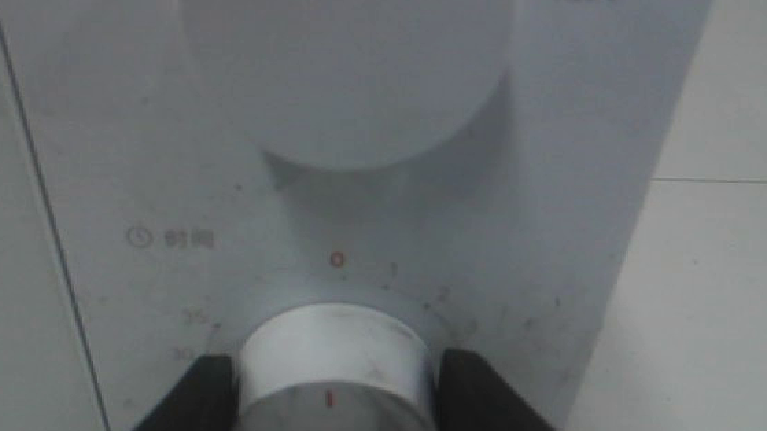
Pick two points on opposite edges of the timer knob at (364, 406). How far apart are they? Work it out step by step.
True size ~ 3.1 cm
Opposite edges: (239, 406), (432, 406)
Apparent size = 432 - 239 = 193 px
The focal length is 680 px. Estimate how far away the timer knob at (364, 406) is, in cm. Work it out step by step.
Depth = focal length * true size / apparent size = 680 * 3.1 / 193 = 10.9 cm
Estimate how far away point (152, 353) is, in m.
0.127
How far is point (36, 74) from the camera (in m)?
0.096
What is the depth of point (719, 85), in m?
0.508
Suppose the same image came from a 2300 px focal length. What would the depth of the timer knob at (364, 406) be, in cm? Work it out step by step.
Depth = focal length * true size / apparent size = 2300 * 3.1 / 193 = 36.9 cm
